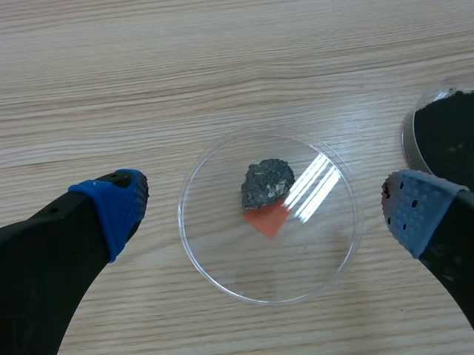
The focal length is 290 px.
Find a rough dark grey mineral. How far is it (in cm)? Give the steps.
Position in the image: (269, 179)
Edge pixels: (241, 189), (293, 175)
Apparent span = sqrt((293 - 241)^2 + (189 - 175)^2) = 54 px
Physical span: about 2.9 cm
Depth = focal length * physical span / apparent span = 290 * 2.9 / 54 = 15.6 cm
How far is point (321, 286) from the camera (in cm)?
14.4
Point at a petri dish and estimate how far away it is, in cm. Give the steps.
Position in the image: (289, 268)
Edge pixels: (178, 215), (361, 215)
Apparent span = 361 - 178 = 183 px
Physical span: about 9.9 cm
Depth = focal length * physical span / apparent span = 290 * 9.9 / 183 = 15.7 cm
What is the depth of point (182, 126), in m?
0.180
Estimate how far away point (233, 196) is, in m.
0.162
